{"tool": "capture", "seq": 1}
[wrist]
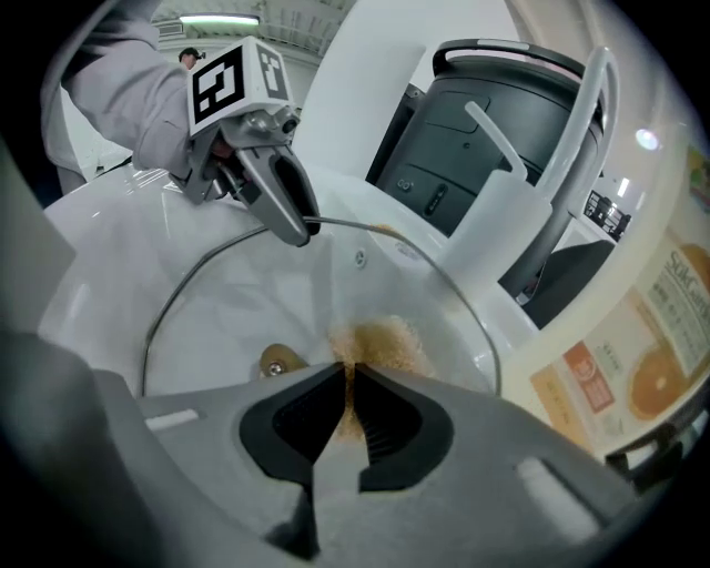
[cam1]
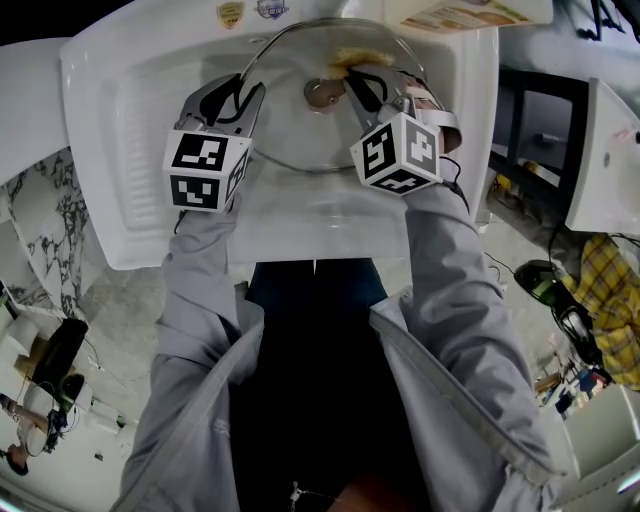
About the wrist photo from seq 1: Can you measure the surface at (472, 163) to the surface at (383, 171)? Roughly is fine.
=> 296 mm.
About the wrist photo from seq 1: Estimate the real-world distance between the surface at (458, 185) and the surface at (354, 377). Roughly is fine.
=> 436 mm.
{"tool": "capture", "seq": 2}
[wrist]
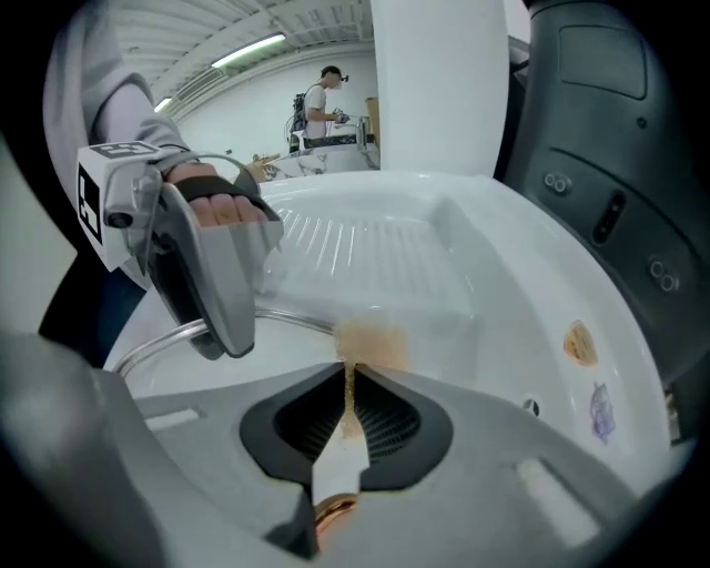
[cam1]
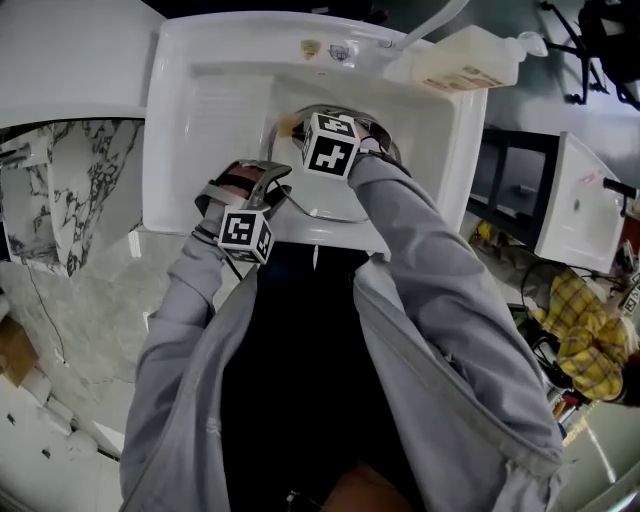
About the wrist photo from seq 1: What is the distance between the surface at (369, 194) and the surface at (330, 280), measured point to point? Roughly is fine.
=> 211 mm.
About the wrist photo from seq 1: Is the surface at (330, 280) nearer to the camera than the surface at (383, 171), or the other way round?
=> The surface at (330, 280).
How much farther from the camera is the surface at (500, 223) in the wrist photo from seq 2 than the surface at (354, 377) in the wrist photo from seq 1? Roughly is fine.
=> 56 mm.
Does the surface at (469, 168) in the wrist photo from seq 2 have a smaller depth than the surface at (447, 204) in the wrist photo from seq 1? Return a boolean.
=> True
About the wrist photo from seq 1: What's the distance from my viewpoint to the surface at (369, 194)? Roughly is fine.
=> 336 mm.
